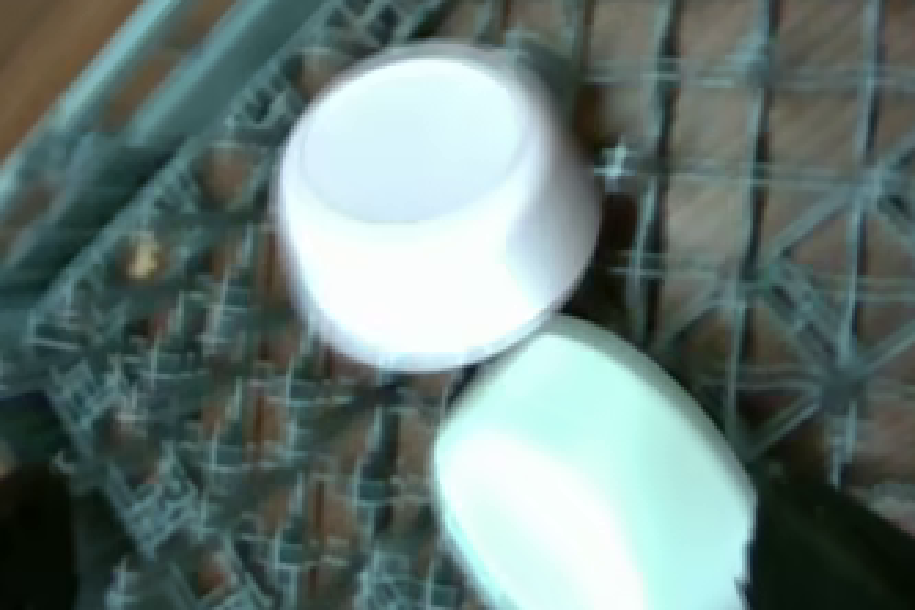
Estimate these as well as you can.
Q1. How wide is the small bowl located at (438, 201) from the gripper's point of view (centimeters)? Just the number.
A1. 10.9

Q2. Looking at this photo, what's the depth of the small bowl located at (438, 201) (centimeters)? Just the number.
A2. 29.2

